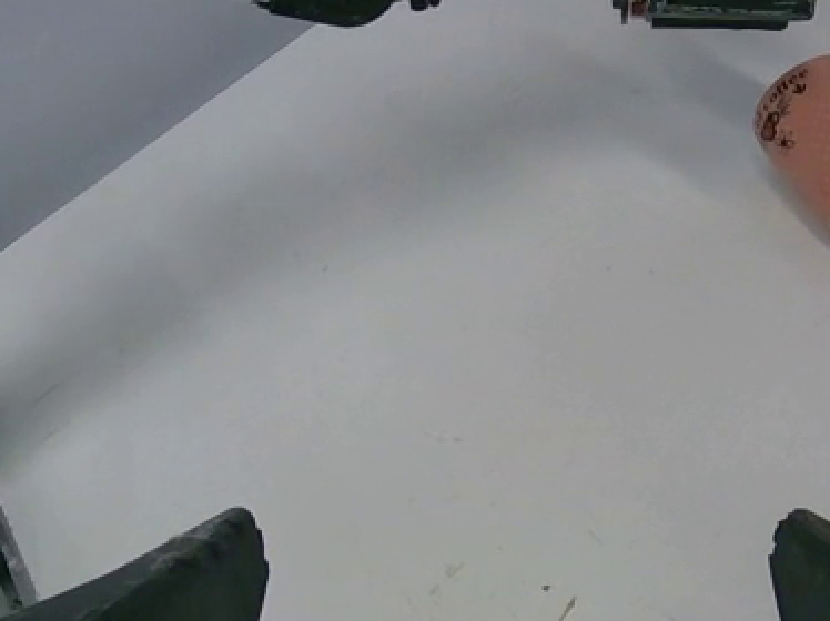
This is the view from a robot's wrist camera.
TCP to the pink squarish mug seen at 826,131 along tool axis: 341 millimeters.
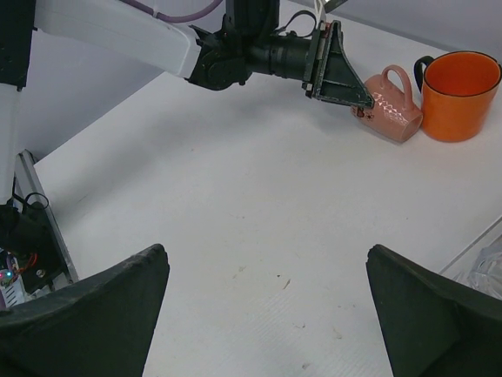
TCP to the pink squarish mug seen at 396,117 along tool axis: 313 millimeters.
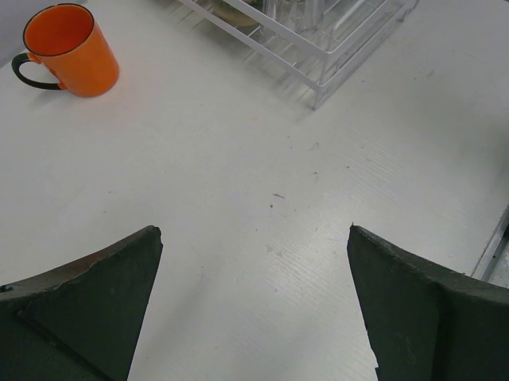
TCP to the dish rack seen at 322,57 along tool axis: 250 millimeters.
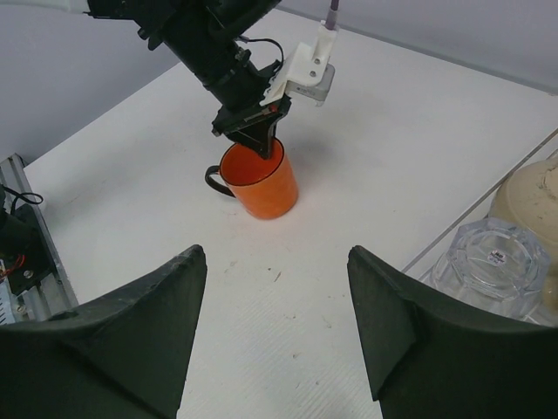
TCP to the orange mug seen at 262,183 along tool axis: 211 millimeters.
